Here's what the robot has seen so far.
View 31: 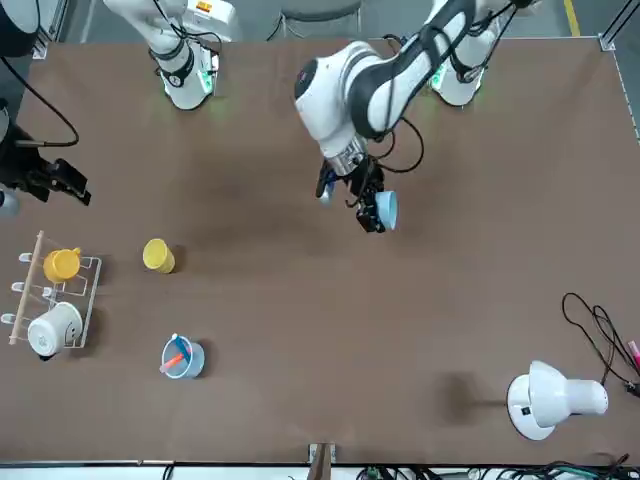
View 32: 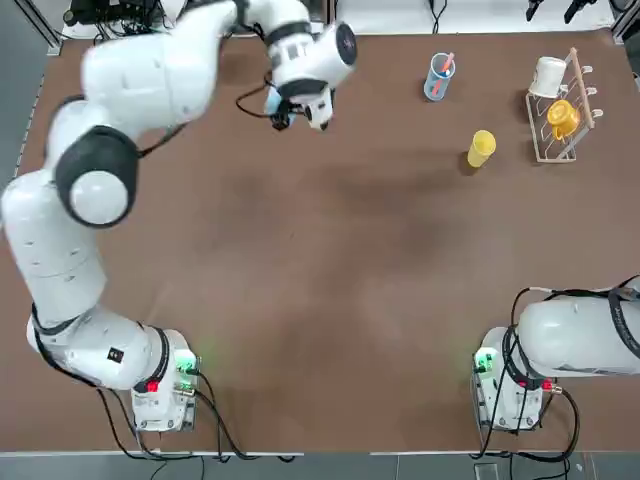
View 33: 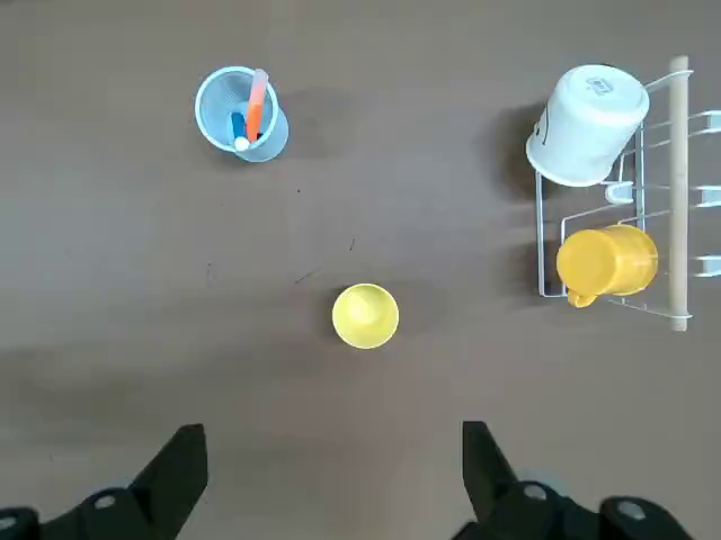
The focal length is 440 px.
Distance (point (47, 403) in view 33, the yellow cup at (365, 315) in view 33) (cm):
47
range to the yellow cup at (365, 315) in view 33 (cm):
56
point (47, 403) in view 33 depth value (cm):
61
